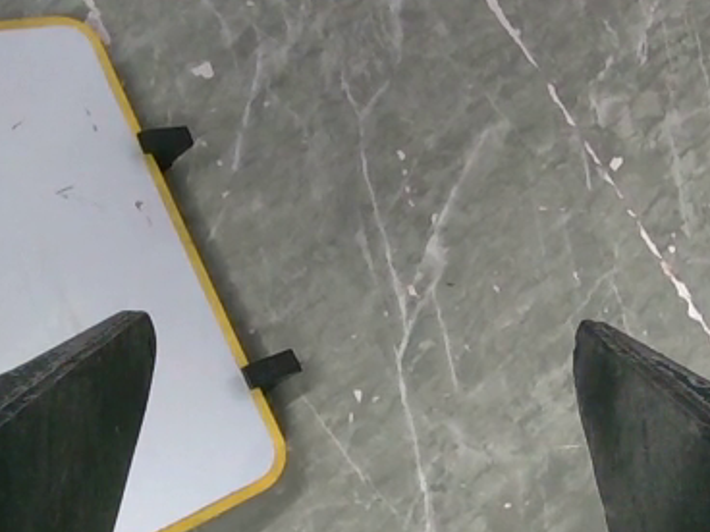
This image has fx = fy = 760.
<question>Camera distance of point (404, 320)? Round it.</question>
<answer>44 cm</answer>
<question>Camera distance of point (529, 351)? Round it.</question>
<answer>43 cm</answer>
<question>Camera distance of point (267, 446)? Round it.</question>
<answer>40 cm</answer>
<question>Camera distance of point (27, 212)? Round it.</question>
<answer>39 cm</answer>
<question>Camera distance of point (263, 452)? Round it.</question>
<answer>40 cm</answer>
